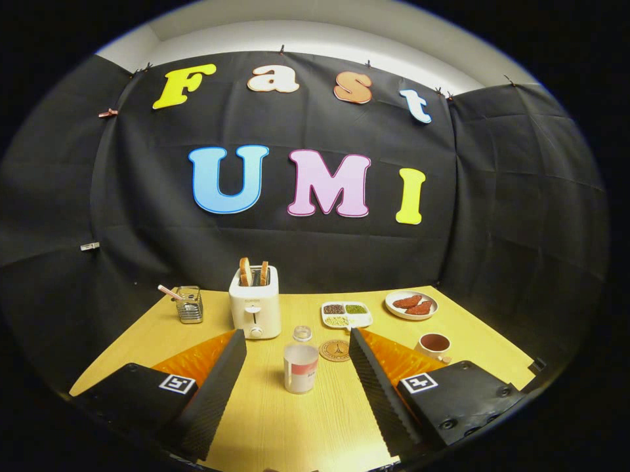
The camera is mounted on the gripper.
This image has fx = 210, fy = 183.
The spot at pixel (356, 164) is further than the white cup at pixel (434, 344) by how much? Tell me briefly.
Roughly 490 millimetres.

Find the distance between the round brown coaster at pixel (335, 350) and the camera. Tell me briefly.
It's 453 millimetres away.

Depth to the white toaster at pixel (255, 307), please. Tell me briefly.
I'd say 455 millimetres.

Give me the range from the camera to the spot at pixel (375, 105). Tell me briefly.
Maybe 835 millimetres.

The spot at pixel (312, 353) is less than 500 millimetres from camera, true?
Yes

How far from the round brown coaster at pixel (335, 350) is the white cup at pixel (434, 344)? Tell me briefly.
Best guess: 241 millimetres.

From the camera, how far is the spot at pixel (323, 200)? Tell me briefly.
Around 849 millimetres.

